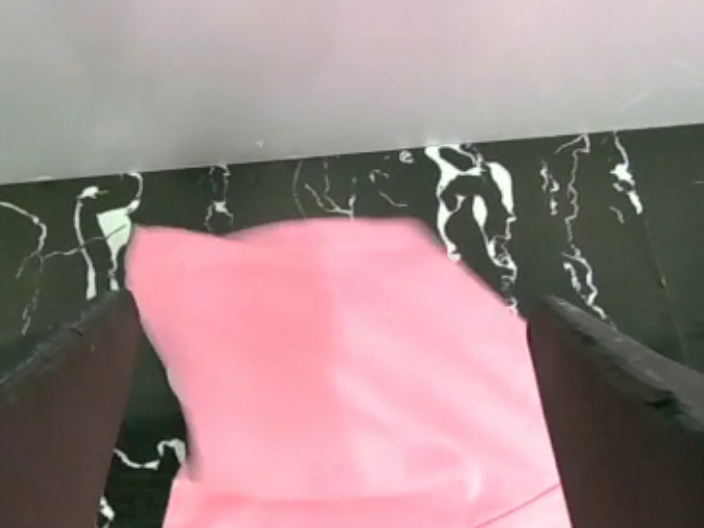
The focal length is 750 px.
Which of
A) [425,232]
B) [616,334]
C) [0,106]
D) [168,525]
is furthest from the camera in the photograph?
[425,232]

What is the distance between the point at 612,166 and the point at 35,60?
267 mm

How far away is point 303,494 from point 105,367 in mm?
184

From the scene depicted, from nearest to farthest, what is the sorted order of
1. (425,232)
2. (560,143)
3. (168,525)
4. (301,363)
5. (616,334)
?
1. (616,334)
2. (168,525)
3. (301,363)
4. (425,232)
5. (560,143)

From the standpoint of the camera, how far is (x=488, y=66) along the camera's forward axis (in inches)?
11.41

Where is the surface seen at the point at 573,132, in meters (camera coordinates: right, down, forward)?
(0.110, -0.066, 0.371)

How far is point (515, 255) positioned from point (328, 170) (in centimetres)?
9.4

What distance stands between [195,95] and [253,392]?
121 mm

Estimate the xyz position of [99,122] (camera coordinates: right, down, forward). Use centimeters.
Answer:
(-9.6, -5.4, 28.2)

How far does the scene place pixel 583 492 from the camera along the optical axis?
12.7 cm

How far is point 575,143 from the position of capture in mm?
371

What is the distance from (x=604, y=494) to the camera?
0.389ft

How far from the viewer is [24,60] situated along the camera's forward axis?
9.21 inches

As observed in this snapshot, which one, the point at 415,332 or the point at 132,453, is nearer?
the point at 132,453

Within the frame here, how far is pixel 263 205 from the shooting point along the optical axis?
335 millimetres

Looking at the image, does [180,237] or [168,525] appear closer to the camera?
[168,525]

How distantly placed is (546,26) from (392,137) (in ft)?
0.306

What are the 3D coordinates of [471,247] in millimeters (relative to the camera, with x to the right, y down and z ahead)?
(54, -8, 345)

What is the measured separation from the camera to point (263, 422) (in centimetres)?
30.6

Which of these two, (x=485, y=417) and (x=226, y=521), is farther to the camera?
(x=485, y=417)

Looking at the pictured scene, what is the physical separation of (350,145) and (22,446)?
257mm

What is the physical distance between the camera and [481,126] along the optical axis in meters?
0.344

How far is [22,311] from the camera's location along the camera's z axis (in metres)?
0.305
